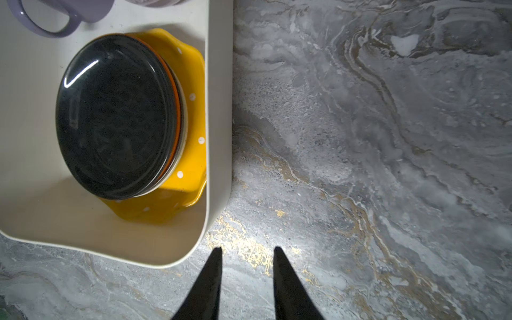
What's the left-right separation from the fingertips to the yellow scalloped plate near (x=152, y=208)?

107 millimeters to the left

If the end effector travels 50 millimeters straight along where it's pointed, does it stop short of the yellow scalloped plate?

yep

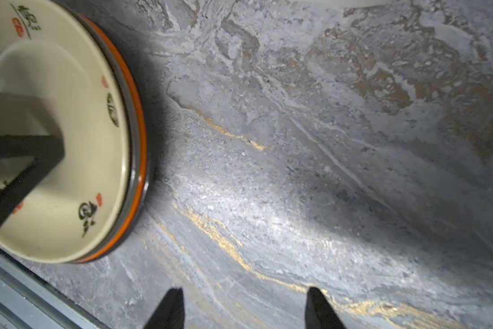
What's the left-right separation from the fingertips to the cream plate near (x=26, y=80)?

142 millimeters to the left

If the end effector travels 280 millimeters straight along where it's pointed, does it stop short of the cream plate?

nope

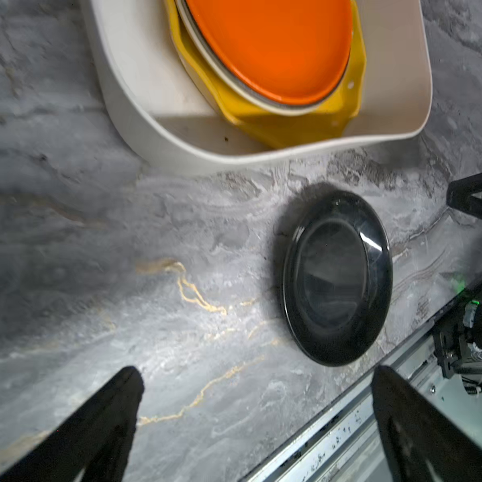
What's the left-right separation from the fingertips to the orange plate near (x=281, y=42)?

21 millimeters to the right

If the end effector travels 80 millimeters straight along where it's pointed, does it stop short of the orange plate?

yep

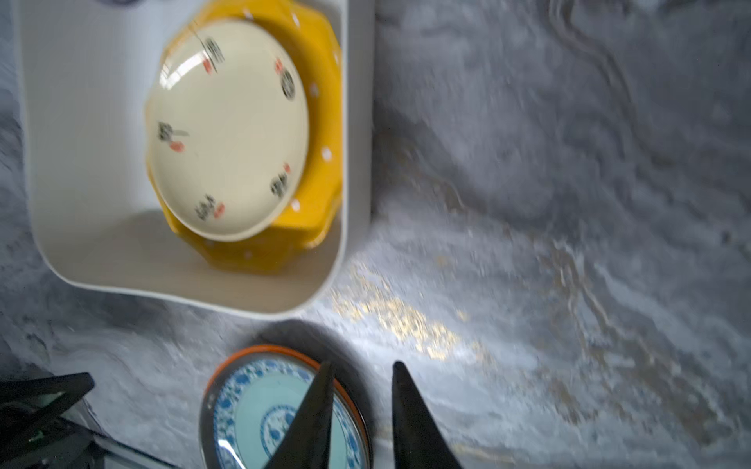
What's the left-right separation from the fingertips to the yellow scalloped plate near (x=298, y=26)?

42 millimeters to the left

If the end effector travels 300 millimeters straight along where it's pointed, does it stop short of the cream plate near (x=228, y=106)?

nope

